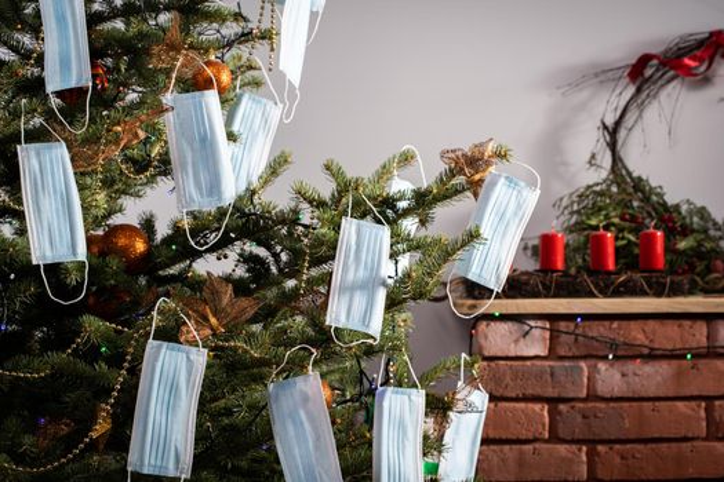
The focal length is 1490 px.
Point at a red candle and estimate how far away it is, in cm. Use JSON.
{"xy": [651, 251], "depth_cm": 204.1}
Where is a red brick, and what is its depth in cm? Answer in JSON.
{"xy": [630, 335], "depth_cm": 208.7}
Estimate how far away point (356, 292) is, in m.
1.136
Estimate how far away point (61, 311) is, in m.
1.249
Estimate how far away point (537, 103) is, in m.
2.315
